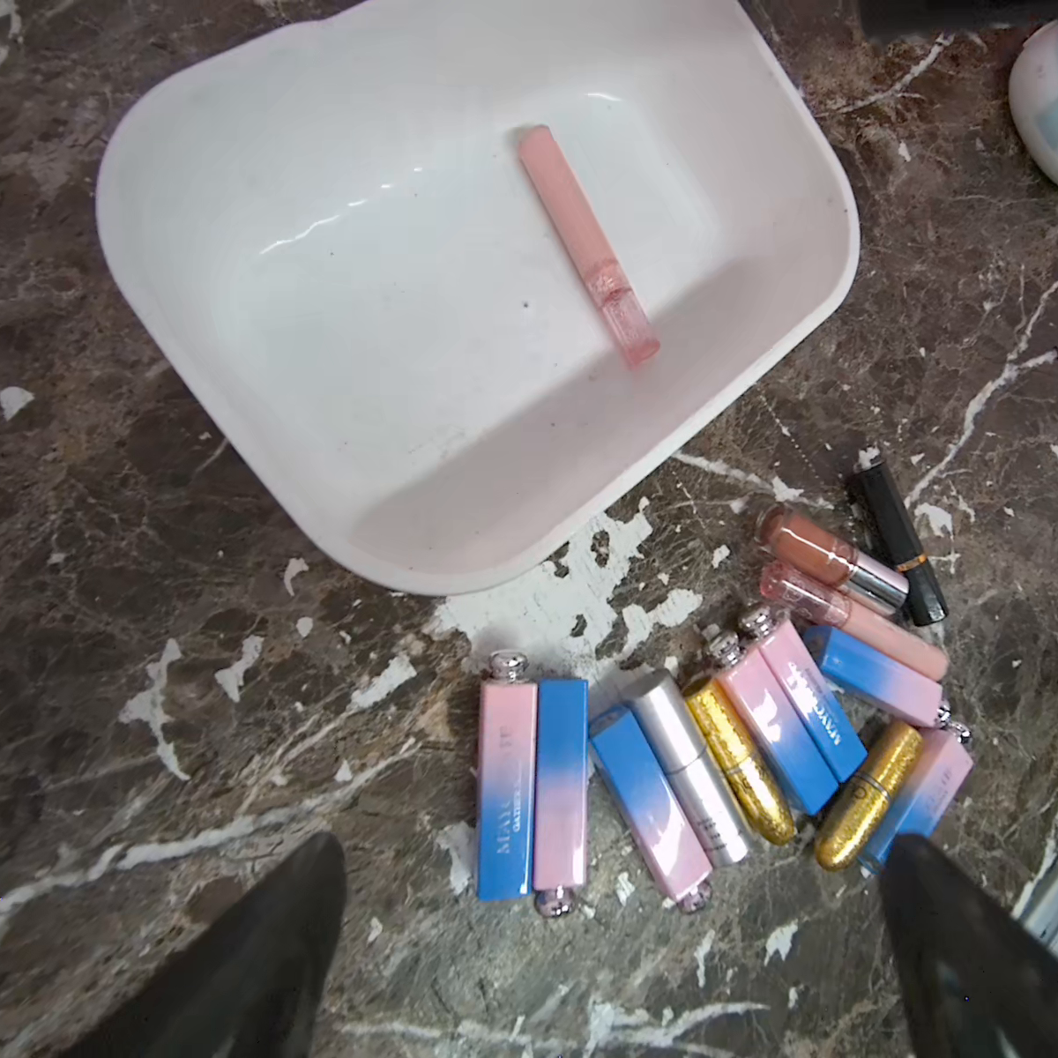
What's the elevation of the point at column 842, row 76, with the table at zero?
0.0 centimetres
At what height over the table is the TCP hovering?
14.8 centimetres
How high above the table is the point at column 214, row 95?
6.3 centimetres
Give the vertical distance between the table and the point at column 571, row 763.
2.0 centimetres
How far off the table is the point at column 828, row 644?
1.7 centimetres
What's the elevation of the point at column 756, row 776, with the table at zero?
1.7 centimetres
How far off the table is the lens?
24.5 centimetres
